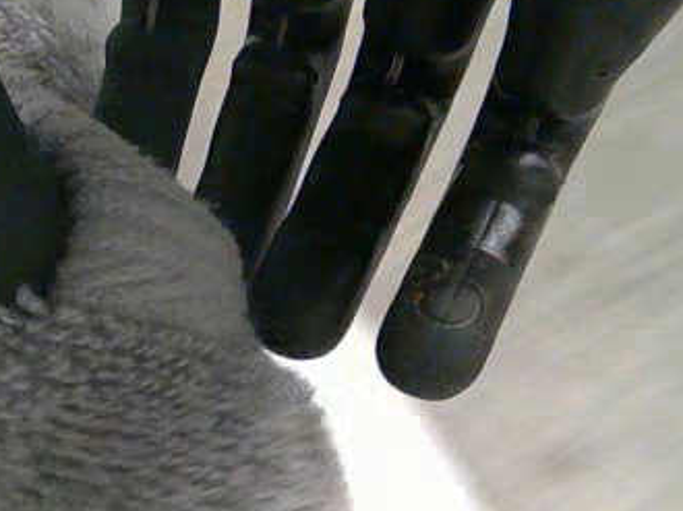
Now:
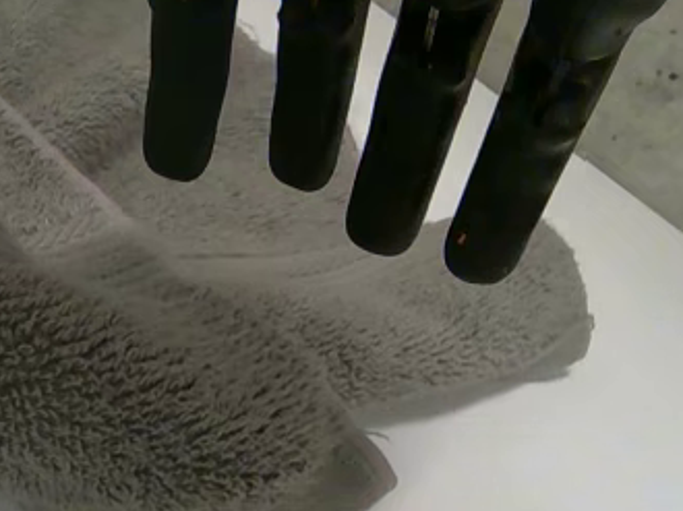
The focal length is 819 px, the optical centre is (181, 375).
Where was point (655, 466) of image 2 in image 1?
out of view
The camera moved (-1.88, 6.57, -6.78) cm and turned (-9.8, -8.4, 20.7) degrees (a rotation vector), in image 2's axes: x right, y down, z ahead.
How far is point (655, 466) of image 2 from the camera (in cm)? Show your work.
Same point in image 1: out of view, so can't triangulate
Estimated depth: about 30.7 cm
